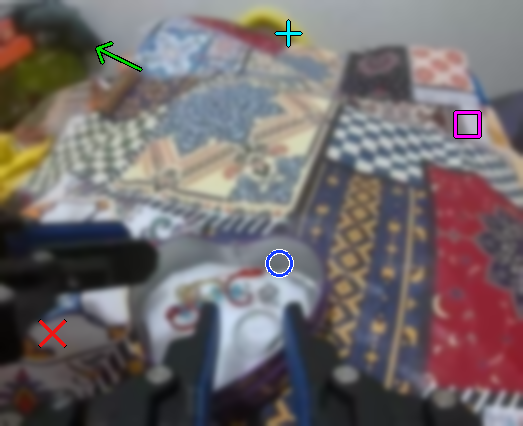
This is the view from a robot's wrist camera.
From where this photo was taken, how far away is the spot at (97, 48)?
1435 millimeters
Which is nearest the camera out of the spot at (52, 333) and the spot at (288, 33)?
the spot at (52, 333)
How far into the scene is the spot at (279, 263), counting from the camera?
167 millimeters
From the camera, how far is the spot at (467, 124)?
459 millimeters
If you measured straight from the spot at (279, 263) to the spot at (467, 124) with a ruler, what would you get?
485 millimeters
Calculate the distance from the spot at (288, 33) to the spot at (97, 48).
1025 millimeters
